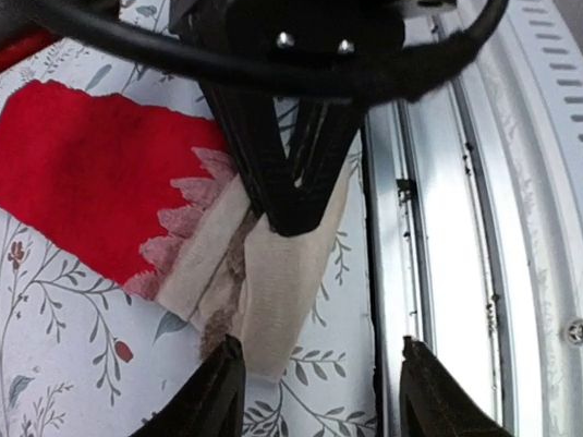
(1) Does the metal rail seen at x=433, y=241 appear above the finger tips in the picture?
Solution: yes
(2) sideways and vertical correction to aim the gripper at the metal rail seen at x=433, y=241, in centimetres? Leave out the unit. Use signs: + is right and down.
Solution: 4.3, -0.4
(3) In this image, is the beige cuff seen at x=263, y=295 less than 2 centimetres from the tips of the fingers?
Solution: no
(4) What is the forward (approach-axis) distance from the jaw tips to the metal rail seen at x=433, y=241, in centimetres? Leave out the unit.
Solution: 4.9
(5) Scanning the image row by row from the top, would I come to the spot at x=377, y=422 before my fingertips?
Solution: no
